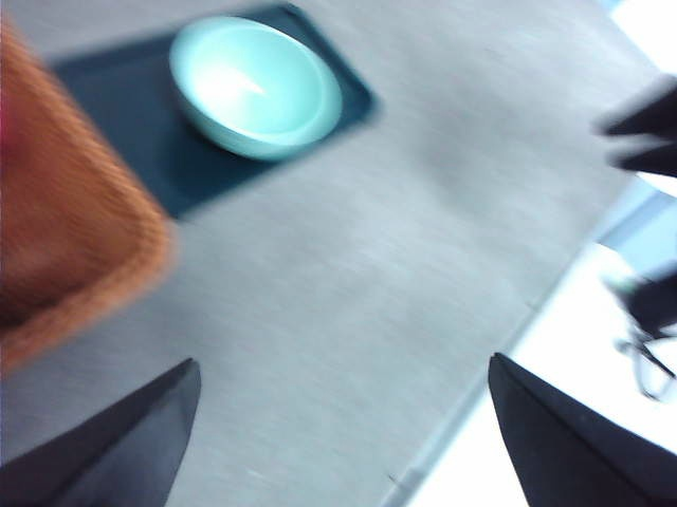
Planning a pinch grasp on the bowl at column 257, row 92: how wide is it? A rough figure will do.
16 cm

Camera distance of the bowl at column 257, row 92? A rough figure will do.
43 cm

